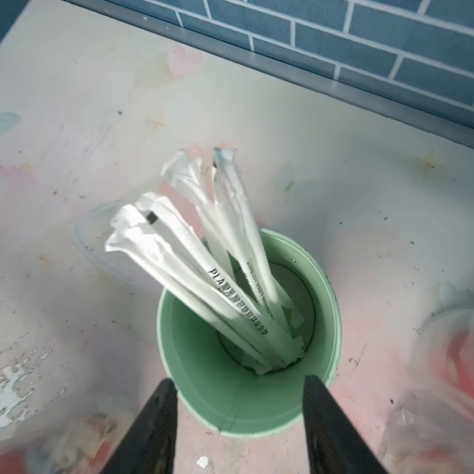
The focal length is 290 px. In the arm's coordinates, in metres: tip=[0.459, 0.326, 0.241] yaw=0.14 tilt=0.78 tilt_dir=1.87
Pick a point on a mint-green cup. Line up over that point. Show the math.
Mint-green cup: pixel (247, 416)
Spot straight below the gripper: (262, 348)
Offset right in the image ~ -0.006 m
Offset up in the image ~ -0.028 m
Image right, in the arm's axes = (cos(yaw), sin(yaw)) = (cos(0.14), sin(0.14)) = (0.990, 0.140)
Image up, in the arm's axes = (-sin(yaw), cos(yaw)) = (-0.140, 0.990)
Move = offset right * image right + offset up * image up = -0.006 * (0.990, 0.140) + (-0.028) * (-0.140, 0.990) = (-0.002, -0.029) m
New position = tip + move = (0.459, 0.326) + (-0.002, -0.029) = (0.457, 0.297) m
Distance to move = sqrt((-0.002)**2 + (-0.029)**2) = 0.029 m
Lined up to begin with (within 0.02 m)? 0.029 >= 0.02, so no
